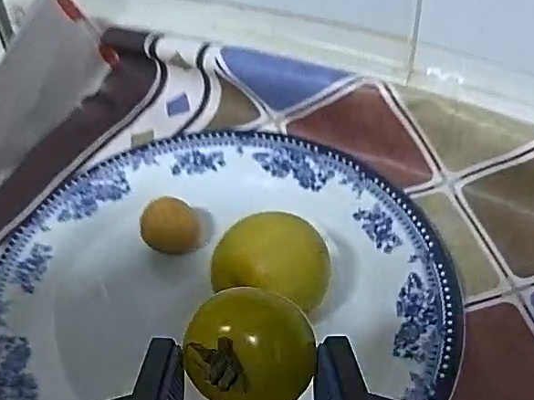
Question: Is the small round orange-yellow fruit at pixel (170, 225) small enough across to fit between gripper fingers set to 1 cm? True or false?
Answer: false

Question: Camera stays still; the small round orange-yellow fruit at pixel (170, 225) moves. Right or left to be horizontally centred?
Answer: right

Question: In this image, would the green tomato at pixel (252, 363) be right or left of the small round orange-yellow fruit at pixel (170, 225)?
Answer: right

Question: The yellow-green fruit at pixel (270, 261) stays where it is. Does the small round orange-yellow fruit at pixel (170, 225) need to be moved left or right to reach it?
Answer: right

Question: Would you say the yellow-green fruit at pixel (270, 261) is farther from the viewer than the green tomato at pixel (252, 363), or closer to the viewer?
Answer: farther

Question: Is the yellow-green fruit at pixel (270, 261) located up or down from the green tomato at pixel (252, 363), as seen in the picture?
Answer: up

Question: Moving the small round orange-yellow fruit at pixel (170, 225) toward the green tomato at pixel (252, 363): up or down, as seen in the picture?
Answer: down

